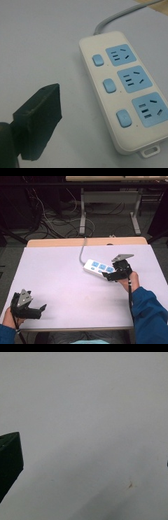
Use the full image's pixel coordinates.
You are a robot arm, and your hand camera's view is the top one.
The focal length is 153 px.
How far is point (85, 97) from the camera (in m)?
0.205
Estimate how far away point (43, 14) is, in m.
0.306
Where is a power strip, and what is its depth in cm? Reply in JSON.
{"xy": [127, 94], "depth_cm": 17.4}
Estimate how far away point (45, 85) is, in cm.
21.4
